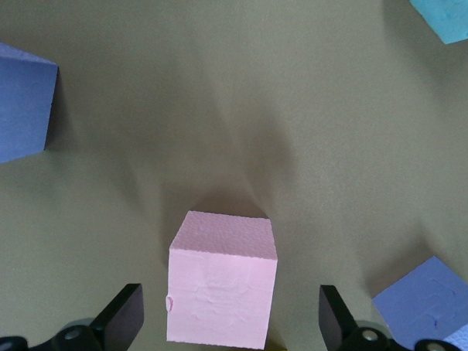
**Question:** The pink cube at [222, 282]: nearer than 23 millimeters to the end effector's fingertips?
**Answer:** Yes.

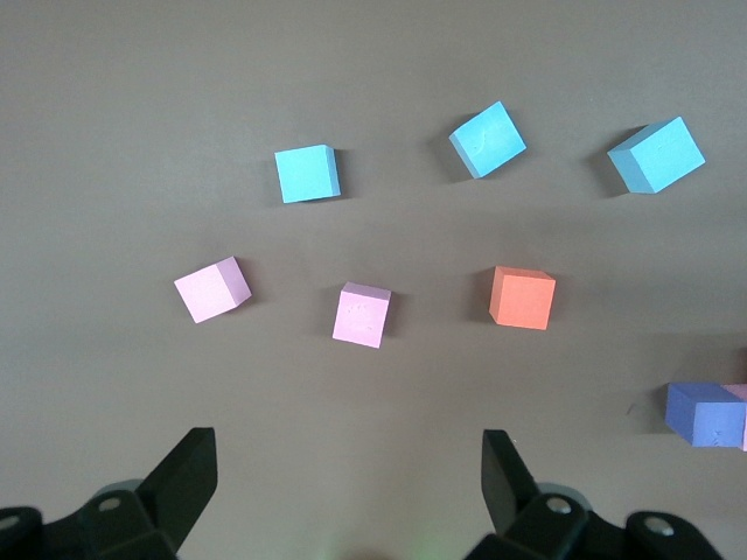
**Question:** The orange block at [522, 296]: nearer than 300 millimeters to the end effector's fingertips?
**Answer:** No.

